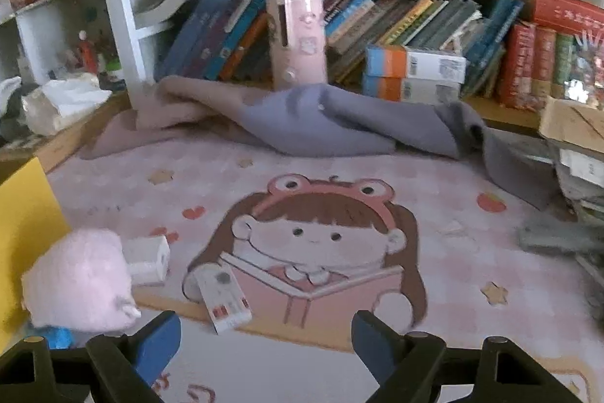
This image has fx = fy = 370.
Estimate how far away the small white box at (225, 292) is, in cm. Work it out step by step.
Real size: about 3.1 cm
Endpoints: (205, 304), (239, 285)
Apparent size = sqrt((239 - 205)^2 + (304 - 285)^2) = 39 px
Distance from the camera = focal length * real size / apparent size = 370 * 3.1 / 39 = 29.4 cm
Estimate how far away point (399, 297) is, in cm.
27.5
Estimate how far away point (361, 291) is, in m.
0.284
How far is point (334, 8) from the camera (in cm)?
47.8
